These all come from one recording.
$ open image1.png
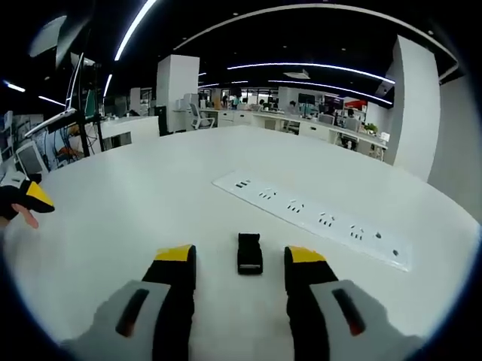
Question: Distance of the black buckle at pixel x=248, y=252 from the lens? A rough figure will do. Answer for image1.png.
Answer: About 12 cm.

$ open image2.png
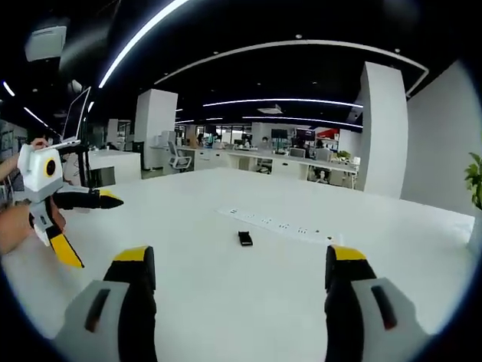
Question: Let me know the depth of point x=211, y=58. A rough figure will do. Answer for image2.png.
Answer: I'd estimate 250 cm.

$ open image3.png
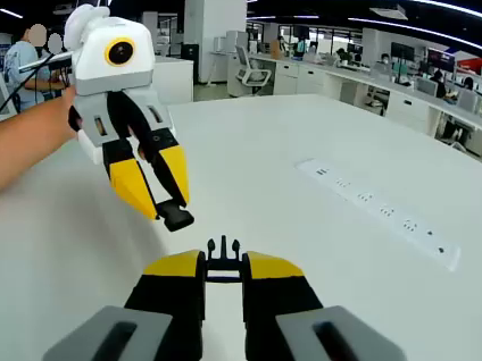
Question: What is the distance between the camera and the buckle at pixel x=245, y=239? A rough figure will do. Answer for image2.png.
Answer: Depth: 27 cm.

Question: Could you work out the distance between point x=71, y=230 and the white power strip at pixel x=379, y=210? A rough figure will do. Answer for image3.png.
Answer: ~39 cm

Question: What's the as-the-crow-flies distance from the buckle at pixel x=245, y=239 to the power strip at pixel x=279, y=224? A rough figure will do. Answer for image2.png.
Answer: Just about 10 cm.

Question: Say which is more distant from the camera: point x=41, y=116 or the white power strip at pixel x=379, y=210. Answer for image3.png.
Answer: Farther: the white power strip at pixel x=379, y=210

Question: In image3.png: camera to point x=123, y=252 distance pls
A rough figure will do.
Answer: Approximately 21 cm.

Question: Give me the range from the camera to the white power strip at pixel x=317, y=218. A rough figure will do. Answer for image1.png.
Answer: About 17 cm from the camera.

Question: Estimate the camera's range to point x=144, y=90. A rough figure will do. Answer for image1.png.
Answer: It's roughly 428 cm from the lens.

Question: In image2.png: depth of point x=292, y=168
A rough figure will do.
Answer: Point x=292, y=168 sits about 212 cm away.

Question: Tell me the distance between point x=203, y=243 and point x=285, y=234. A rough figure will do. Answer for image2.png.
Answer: ~16 cm

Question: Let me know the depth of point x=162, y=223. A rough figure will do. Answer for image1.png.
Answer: 15 cm or so.

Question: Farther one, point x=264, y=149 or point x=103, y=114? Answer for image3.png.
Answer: Probably point x=264, y=149.

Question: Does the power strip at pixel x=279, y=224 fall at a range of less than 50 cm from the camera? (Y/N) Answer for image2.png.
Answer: Y

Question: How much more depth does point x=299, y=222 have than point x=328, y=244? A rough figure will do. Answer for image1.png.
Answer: That's about 3 cm.

